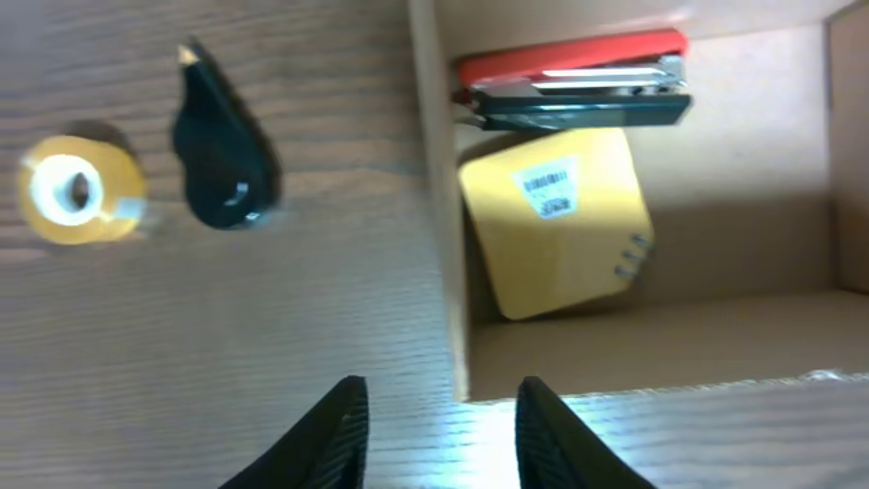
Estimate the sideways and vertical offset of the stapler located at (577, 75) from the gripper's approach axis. 63 mm to the right / 54 mm up.
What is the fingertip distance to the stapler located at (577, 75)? 163 mm.
